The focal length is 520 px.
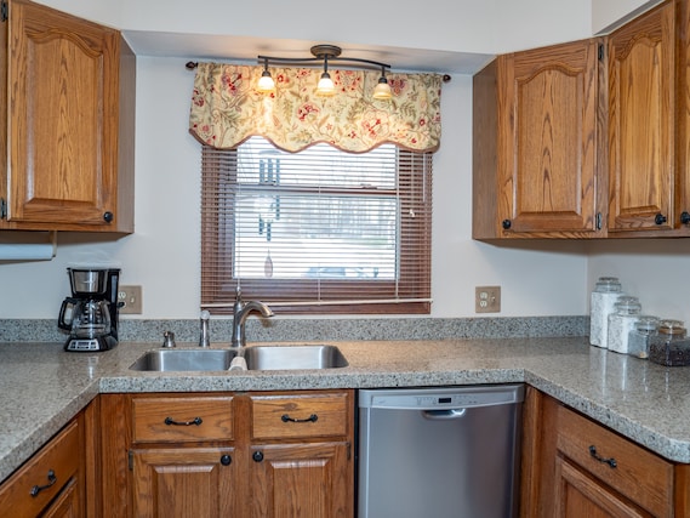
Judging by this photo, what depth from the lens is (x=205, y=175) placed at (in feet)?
6.99

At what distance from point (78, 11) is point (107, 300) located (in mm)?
1022

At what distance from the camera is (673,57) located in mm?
1497

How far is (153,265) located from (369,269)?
89cm

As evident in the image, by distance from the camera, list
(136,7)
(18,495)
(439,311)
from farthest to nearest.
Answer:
(439,311) > (136,7) > (18,495)

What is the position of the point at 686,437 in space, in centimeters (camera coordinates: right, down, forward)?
(72, 38, 109)

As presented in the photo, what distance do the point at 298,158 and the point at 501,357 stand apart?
1.13m

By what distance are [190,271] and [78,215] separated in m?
0.50

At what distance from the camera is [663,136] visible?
1525 mm

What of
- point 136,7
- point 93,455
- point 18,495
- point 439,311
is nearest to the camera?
point 18,495

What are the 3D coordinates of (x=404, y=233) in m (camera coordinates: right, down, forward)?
(0.26, -0.11, 2.25)

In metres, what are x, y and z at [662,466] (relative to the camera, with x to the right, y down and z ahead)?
(0.69, 0.45, 1.12)

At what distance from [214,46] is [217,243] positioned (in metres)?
0.77

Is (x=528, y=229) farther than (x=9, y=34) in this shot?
Yes

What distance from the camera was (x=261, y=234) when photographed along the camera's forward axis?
7.12 ft

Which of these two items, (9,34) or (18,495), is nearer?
(18,495)

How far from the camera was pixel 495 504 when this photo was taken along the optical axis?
1687mm

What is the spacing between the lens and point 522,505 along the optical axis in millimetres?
1689

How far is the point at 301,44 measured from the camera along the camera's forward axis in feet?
6.45

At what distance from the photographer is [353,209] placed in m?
2.22

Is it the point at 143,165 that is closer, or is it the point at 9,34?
the point at 9,34

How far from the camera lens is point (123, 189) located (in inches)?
76.1

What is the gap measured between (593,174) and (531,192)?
22 centimetres
